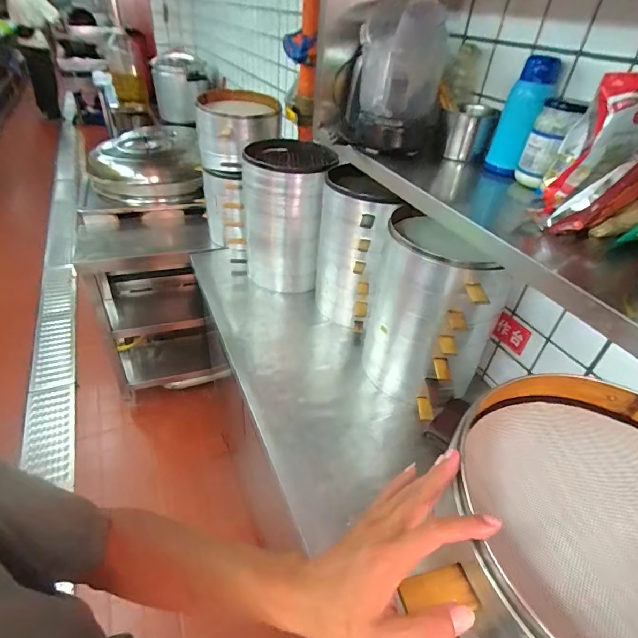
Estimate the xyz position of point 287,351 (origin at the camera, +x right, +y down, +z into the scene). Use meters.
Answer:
(-0.090, 0.094, 1.140)

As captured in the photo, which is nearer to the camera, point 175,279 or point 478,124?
point 478,124

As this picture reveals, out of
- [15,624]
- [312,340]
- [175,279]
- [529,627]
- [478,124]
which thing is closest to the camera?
[15,624]

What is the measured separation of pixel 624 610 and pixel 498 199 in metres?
0.733

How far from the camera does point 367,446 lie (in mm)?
877

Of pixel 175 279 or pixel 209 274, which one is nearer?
pixel 209 274

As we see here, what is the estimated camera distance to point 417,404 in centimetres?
95.1

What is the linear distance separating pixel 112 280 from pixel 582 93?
1.703m

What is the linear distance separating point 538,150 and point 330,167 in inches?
22.27

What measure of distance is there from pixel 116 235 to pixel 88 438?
909 mm

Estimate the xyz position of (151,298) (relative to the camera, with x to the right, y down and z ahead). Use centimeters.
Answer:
(-78.9, -9.5, 187.6)

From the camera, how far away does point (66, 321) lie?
2233 mm

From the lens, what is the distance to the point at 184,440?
1830 millimetres

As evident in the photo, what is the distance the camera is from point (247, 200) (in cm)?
121.7

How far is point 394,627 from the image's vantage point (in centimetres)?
26.4

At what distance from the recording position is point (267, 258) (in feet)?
4.202

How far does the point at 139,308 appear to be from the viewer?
1.895 metres

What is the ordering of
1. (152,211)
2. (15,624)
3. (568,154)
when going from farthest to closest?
(152,211), (568,154), (15,624)

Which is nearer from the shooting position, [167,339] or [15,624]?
[15,624]

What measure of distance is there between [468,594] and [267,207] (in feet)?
3.483

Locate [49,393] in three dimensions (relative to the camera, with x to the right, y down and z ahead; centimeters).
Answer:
(-126.0, 34.9, 185.8)

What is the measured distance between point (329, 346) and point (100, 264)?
2.815 feet

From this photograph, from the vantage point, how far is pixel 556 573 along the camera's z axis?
314mm
